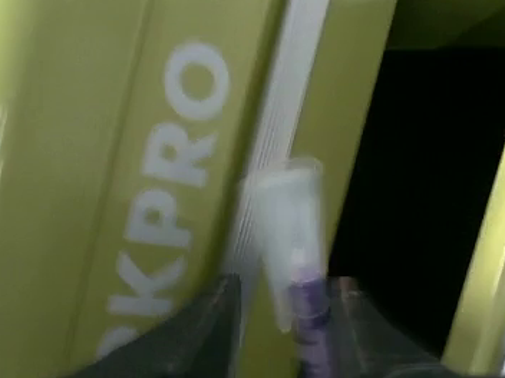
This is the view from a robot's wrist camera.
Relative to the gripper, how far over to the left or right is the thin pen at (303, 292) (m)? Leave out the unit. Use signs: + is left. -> -0.005
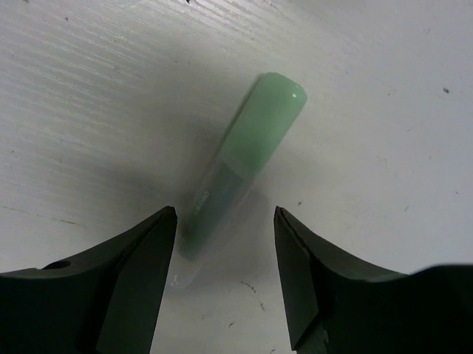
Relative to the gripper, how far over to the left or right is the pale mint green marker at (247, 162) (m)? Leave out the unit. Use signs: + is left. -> -0.012
